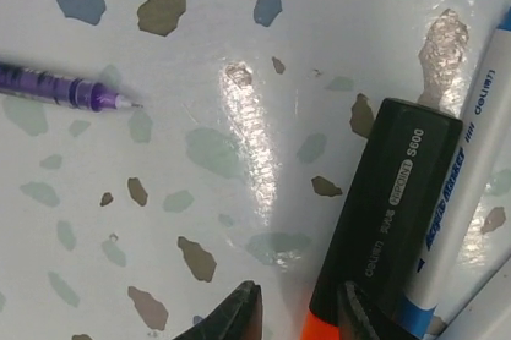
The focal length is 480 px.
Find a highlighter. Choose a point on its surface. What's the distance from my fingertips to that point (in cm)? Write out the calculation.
Where the fingertips would meet: at (298, 291), depth ≈ 14.9 cm
Highlighter: at (381, 208), depth ≈ 14.4 cm
Ahead = object depth - fingertip depth = 14.4 - 14.9 = -0.5 cm
Right of the fingertips ≈ 2.5 cm
Down from the fingertips ≈ -2.5 cm
Total distance = √(ahead² + right² + down²) = √((-0.5)² + 2.5² + (-2.5)²) = 3.6 cm
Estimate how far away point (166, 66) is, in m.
0.148
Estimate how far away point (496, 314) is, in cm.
16.6
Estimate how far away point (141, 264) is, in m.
0.177
